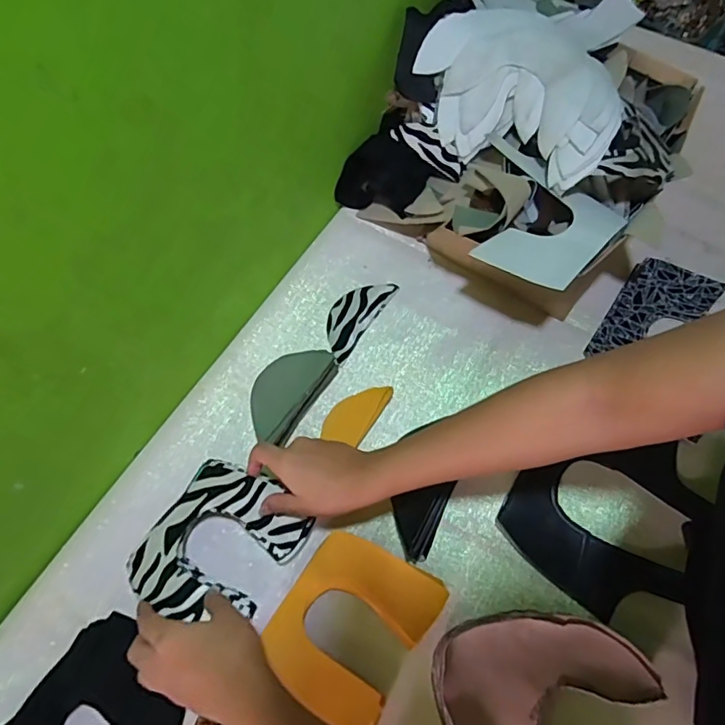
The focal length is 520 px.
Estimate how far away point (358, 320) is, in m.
0.621
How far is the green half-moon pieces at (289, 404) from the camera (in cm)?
56.7
